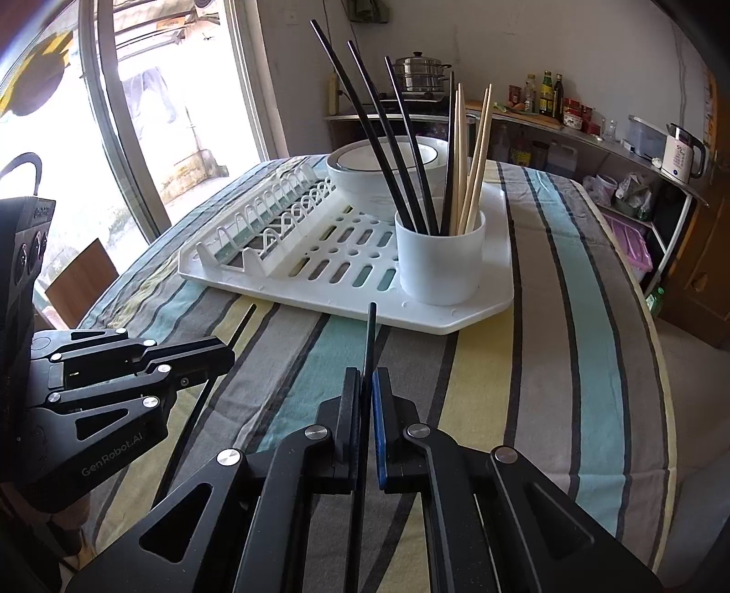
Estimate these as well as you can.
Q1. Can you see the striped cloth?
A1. yes

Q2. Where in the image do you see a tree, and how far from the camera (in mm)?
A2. not found

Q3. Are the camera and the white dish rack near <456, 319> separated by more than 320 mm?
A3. no

